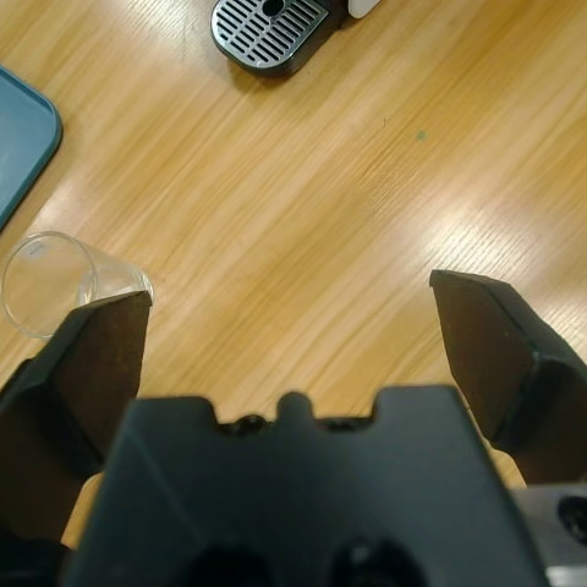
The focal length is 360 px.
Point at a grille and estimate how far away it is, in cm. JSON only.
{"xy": [258, 39], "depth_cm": 29.2}
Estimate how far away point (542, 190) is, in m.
0.28
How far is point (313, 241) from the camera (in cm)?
30.5
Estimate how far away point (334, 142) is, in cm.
30.7
